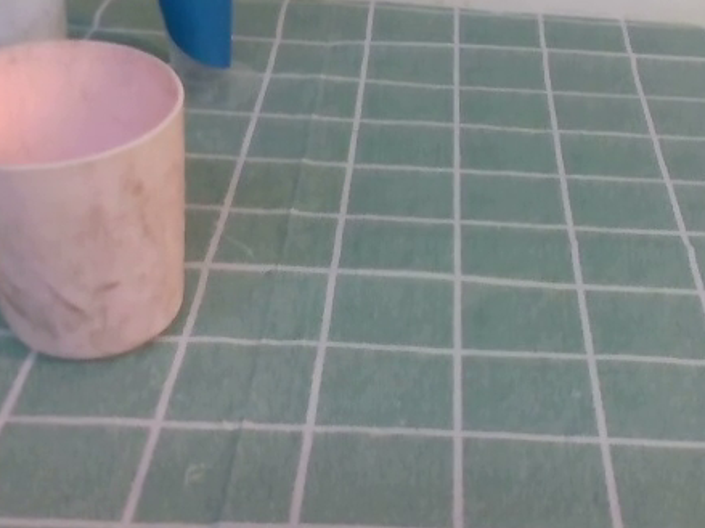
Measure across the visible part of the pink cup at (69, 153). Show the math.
True span ≈ 9.9 cm
Endpoints: (69, 40), (69, 357)
Span in the image = 357 - 40 = 317 px
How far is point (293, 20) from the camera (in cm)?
51.0
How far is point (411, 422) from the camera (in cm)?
30.6
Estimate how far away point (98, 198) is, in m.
0.269
